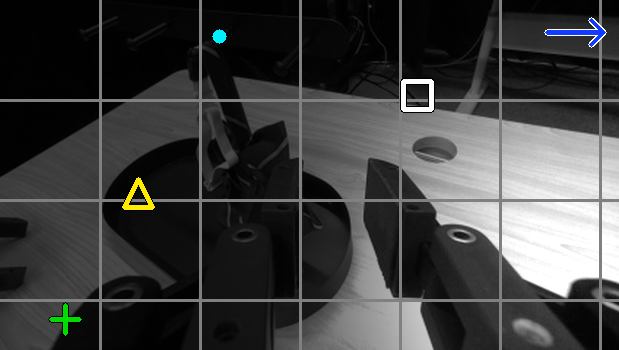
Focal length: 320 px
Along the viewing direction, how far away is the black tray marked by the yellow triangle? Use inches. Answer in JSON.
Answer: {"answer_in": 15.5}
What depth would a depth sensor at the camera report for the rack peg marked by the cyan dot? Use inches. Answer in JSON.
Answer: {"answer_in": 8.7}
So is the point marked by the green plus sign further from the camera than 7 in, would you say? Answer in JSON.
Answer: {"answer": true}
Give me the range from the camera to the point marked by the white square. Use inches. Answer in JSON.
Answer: {"answer_in": 65.0}
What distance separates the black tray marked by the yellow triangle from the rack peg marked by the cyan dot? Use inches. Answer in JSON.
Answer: {"answer_in": 10.2}
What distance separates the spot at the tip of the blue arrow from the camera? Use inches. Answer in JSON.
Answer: {"answer_in": 45.4}
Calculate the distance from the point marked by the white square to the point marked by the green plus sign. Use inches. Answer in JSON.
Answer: {"answer_in": 65.6}
